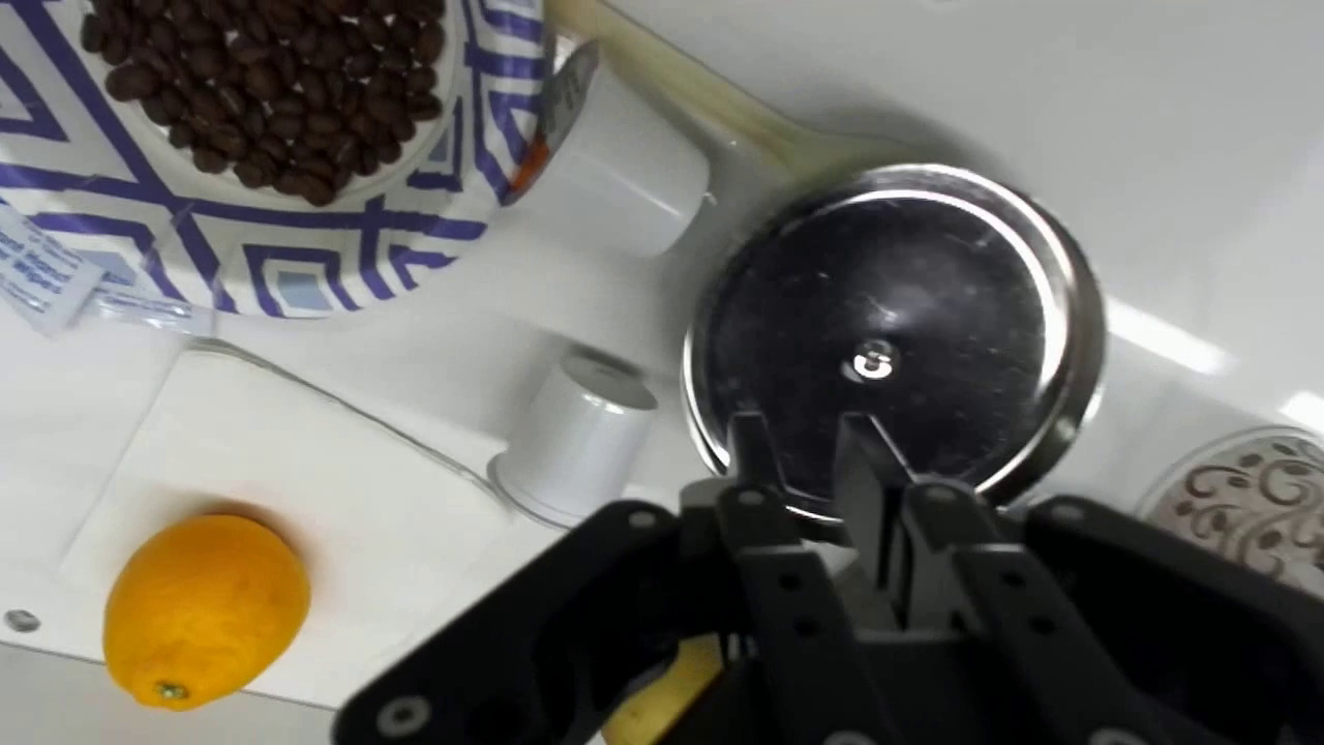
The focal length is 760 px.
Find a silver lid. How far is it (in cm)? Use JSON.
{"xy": [895, 301], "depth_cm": 23.5}
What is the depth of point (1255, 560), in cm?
27.9
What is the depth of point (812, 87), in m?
0.228
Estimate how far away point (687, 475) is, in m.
0.295
